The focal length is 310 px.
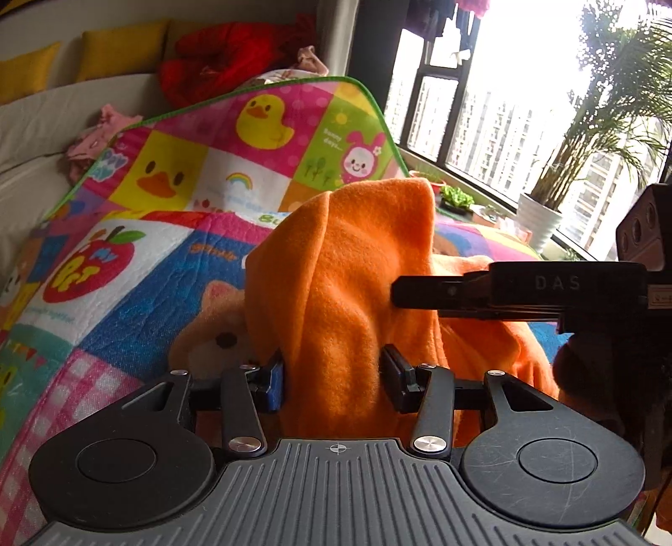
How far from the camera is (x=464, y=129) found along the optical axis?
2.555 metres

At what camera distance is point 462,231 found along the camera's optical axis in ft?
1.598

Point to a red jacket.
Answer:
(227, 51)

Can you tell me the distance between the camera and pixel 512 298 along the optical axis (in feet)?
0.381

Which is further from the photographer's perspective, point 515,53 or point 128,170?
point 515,53

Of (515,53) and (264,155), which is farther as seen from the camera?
(515,53)

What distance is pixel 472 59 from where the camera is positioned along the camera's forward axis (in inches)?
85.15

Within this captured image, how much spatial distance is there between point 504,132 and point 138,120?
2.609 m

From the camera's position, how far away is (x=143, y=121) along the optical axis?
1.933 feet

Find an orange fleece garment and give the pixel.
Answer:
[357, 269]

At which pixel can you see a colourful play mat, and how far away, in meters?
(126,269), 0.263 meters

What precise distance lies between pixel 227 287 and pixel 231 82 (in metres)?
0.849

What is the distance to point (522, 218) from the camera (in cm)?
162.5

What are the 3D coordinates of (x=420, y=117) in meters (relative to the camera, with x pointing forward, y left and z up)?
(3.033, -0.917, 1.751)

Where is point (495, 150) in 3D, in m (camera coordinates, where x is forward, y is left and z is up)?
(2.326, -1.385, 1.107)

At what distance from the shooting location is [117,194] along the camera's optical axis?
1.835 feet

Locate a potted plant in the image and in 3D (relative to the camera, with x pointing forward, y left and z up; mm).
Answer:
(542,214), at (1497, -1182, 363)

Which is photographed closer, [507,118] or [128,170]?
[128,170]

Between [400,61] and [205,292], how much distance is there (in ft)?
13.075

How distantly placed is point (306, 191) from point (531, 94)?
2.388 m

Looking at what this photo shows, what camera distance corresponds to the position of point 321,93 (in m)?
0.563
